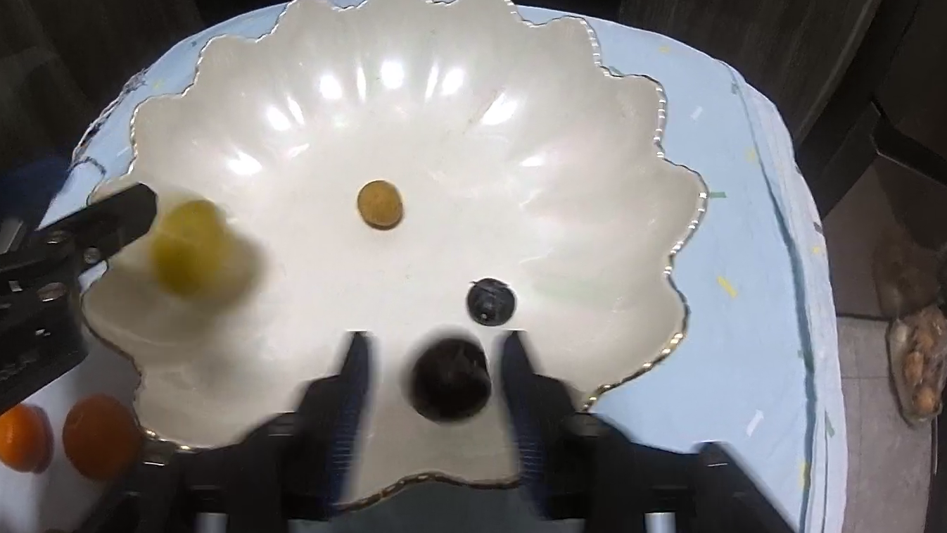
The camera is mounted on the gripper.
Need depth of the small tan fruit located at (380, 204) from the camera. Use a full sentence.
The image puts the small tan fruit located at (380, 204) at a depth of 8.2 inches.
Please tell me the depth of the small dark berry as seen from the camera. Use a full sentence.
The distance from the camera to the small dark berry comes out to 7.2 inches.
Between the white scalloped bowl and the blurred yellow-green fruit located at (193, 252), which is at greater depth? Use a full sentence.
Between the white scalloped bowl and the blurred yellow-green fruit located at (193, 252), the one lying at greater depth is the white scalloped bowl.
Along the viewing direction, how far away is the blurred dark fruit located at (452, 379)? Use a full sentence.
Along the camera's viewing axis, the blurred dark fruit located at (452, 379) is 4.2 inches out.
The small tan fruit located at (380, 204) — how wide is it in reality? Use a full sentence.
Side to side, the width of the small tan fruit located at (380, 204) is about 0.9 inches.
